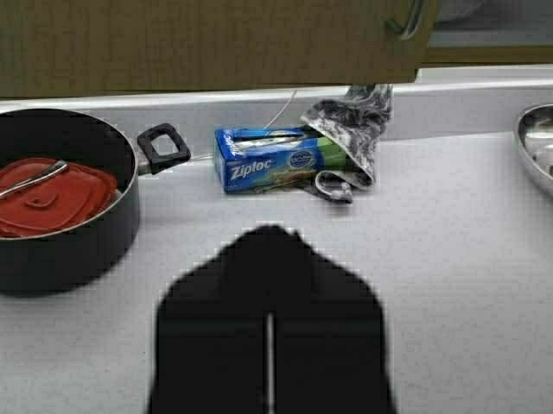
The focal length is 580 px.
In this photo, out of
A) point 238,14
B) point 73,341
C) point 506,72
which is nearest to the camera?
point 238,14

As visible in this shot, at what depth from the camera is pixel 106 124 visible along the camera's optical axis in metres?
0.71

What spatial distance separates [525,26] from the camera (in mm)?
451

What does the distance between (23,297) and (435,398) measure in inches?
17.92

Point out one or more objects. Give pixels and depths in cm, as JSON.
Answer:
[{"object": "black pot", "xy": [60, 216], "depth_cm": 69.2}, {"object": "Ziploc box", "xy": [269, 159], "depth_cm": 76.9}, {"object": "patterned cloth", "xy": [350, 129], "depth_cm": 79.9}]

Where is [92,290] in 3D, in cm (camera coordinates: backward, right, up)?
(-65.1, -20.8, -7.5)

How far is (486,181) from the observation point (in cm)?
88.0

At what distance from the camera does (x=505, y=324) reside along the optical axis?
0.68 metres

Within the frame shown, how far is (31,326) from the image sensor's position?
60.9 cm

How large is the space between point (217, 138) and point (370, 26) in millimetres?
396

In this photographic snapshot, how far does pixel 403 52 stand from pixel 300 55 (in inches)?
3.21

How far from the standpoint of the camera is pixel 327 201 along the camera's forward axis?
0.81m

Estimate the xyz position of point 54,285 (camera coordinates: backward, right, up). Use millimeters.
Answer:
(-631, -243, -68)

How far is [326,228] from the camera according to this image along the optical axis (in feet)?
2.51

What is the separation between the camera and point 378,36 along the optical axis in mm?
413

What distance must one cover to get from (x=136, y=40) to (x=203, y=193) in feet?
1.43

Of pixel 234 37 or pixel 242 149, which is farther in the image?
pixel 242 149
